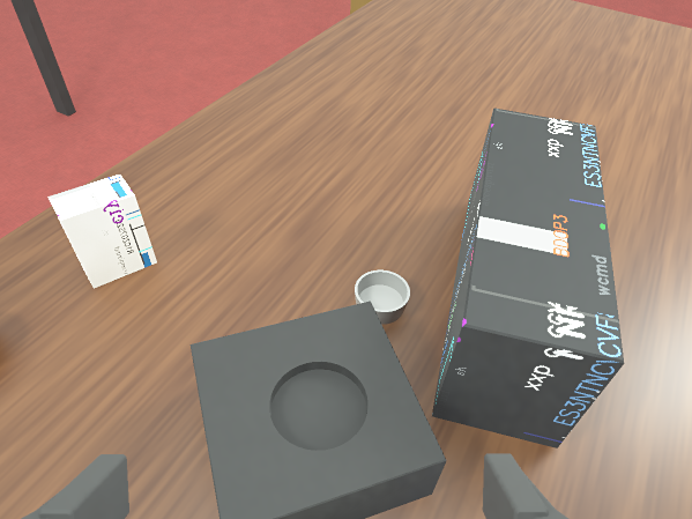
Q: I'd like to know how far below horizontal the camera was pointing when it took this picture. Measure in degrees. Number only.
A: 46
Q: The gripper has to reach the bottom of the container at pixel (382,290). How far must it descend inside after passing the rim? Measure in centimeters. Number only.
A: 1.0
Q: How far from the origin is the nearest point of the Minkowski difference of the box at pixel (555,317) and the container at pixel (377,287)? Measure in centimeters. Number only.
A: 2.4
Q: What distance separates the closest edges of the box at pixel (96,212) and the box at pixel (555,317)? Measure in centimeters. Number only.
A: 17.3
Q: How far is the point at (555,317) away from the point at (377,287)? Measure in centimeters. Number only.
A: 11.9
